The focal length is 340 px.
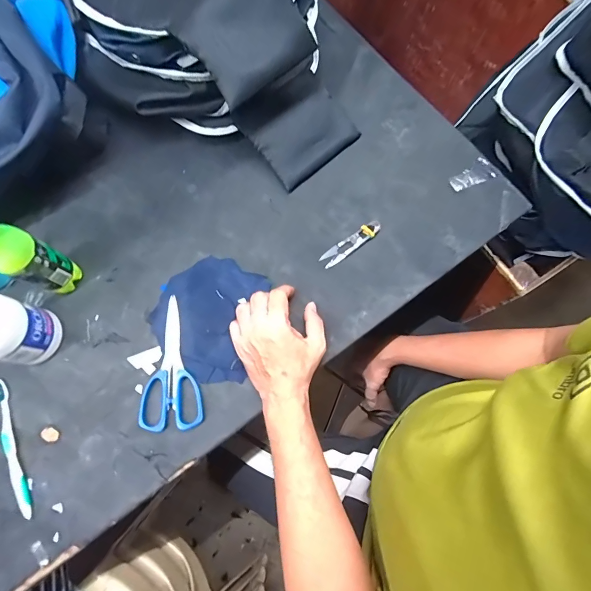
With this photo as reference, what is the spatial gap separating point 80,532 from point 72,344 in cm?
24.0

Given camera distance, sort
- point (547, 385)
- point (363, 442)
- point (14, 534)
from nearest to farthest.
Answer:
point (547, 385), point (14, 534), point (363, 442)

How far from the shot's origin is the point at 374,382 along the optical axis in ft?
2.081

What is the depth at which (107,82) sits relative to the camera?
0.510m

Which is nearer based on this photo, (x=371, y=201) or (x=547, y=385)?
(x=547, y=385)

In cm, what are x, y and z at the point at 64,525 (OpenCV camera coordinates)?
(-28.6, 28.5, 40.4)

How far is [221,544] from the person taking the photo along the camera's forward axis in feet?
3.633

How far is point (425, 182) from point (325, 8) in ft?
1.222

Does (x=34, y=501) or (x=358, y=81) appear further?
(x=358, y=81)

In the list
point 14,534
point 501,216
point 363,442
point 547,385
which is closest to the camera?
point 547,385

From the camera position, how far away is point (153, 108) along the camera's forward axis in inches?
19.69

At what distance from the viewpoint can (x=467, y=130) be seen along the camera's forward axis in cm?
72.7

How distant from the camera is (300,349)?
415 mm

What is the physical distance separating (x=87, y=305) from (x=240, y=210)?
26.6cm

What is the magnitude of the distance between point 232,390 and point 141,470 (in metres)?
0.148

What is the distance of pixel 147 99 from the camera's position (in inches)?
19.26

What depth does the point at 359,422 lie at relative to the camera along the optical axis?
68.2 centimetres

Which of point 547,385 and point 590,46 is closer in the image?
point 547,385

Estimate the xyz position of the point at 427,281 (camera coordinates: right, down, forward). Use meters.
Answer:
(0.191, -0.019, 0.487)

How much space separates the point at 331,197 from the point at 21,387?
1.694 feet

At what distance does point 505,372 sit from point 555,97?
18.80 inches

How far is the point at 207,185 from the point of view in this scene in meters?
0.546

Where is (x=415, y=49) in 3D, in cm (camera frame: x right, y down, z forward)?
(45.1, -91.8, 130.6)
